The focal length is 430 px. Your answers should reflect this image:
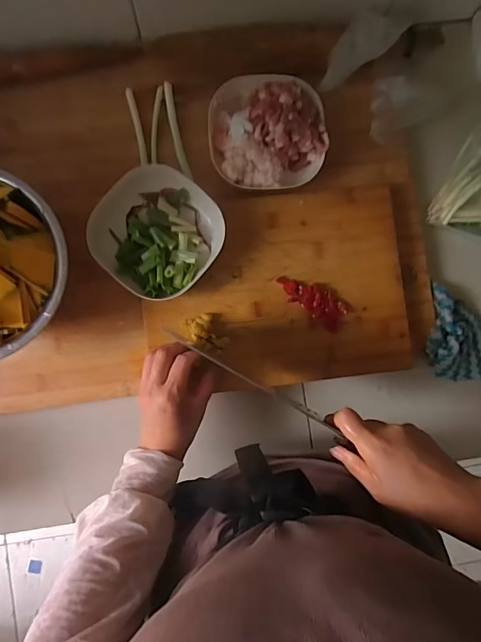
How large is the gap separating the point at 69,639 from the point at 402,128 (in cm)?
64.2

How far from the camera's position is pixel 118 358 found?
54.0cm

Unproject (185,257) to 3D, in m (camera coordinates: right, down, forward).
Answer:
(-0.066, -0.076, 0.513)

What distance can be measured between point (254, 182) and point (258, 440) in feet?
1.083

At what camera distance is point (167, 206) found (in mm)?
518

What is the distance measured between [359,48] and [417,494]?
0.522 metres

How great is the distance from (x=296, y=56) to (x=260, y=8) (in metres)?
0.078

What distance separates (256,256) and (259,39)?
0.965 feet

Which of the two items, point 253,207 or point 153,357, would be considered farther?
point 253,207

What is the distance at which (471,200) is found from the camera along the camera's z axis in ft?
1.818

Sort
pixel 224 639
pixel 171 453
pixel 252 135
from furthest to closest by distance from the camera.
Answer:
pixel 252 135
pixel 171 453
pixel 224 639

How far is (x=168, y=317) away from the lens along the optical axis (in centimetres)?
51.7

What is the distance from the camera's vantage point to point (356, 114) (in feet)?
1.823

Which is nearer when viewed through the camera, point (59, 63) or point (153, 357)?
point (153, 357)

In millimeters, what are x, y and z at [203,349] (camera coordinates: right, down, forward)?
(-44, 34, 512)

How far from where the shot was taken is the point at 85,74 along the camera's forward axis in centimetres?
54.8

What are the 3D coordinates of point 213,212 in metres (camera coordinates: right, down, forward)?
(-0.032, -0.129, 0.512)

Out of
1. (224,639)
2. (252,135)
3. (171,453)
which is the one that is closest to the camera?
(224,639)

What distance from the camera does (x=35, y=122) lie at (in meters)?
0.546

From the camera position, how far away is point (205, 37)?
568 millimetres

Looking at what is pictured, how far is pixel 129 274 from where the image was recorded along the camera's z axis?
20.02 inches

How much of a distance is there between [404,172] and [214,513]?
0.476 m

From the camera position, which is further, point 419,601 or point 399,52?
point 399,52
